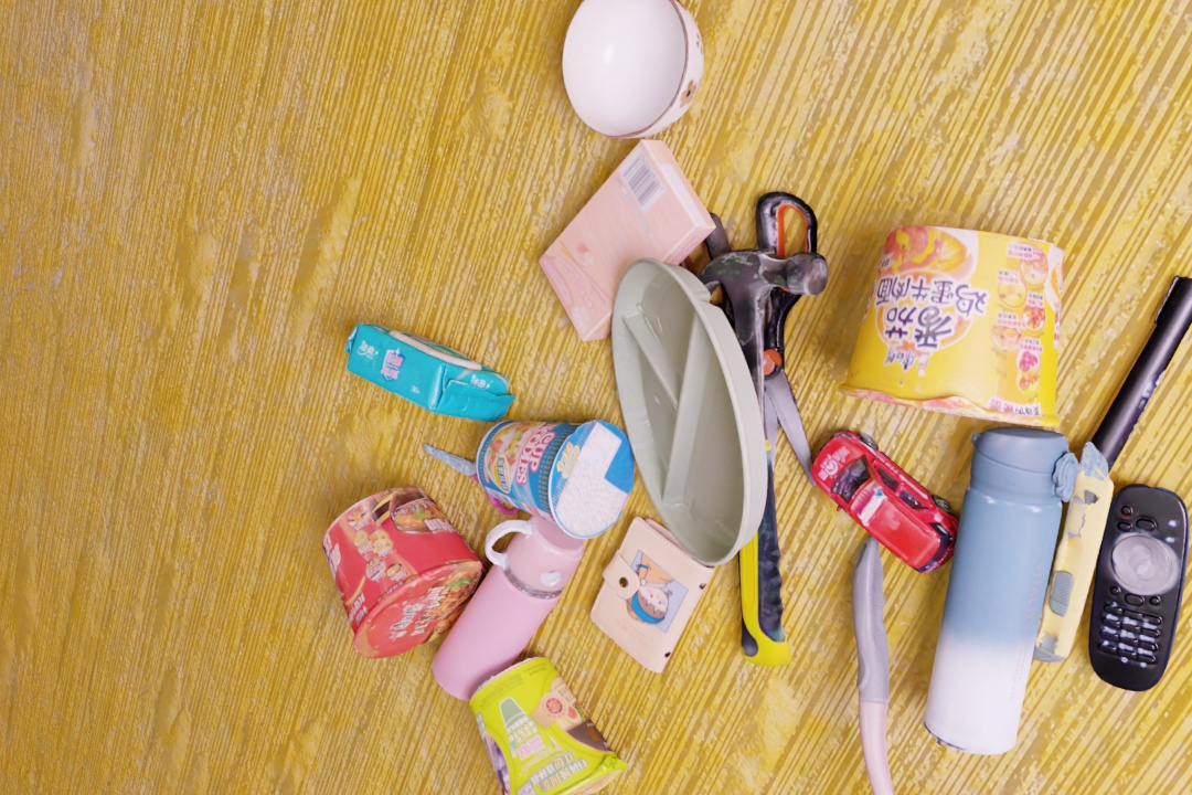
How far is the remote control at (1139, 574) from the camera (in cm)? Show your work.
Edges: (1154, 487), (1123, 689)
True size across the line of sight ≈ 13.1 cm
Apparent size = √((1154 − 1123)² + (689 − 487)²) = 204 px
Focal length ≈ 1010 px
Distance from the camera = focal length × true size / apparent size = 1010 × 13.1 / 204 = 64.9 cm
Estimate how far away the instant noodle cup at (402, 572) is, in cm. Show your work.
Edges: (378, 492), (428, 641)
True size across the line of sight ≈ 14.6 cm
Apparent size = √((428 − 378)² + (641 − 492)²) = 157 px
Distance from the camera = focal length × true size / apparent size = 1010 × 14.6 / 157 = 93.9 cm
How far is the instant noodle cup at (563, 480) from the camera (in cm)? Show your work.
Edges: (472, 475), (635, 475)
True size across the line of sight ≈ 13.7 cm
Apparent size = 635 − 472 = 163 px
Distance from the camera = focal length × true size / apparent size = 1010 × 13.7 / 163 = 84.9 cm
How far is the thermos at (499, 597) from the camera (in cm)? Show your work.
Edges: (546, 518), (455, 698)
True size across the line of sight ≈ 18.0 cm
Apparent size = √((546 − 455)² + (698 − 518)²) = 202 px
Distance from the camera = focal length × true size / apparent size = 1010 × 18.0 / 202 = 90.0 cm
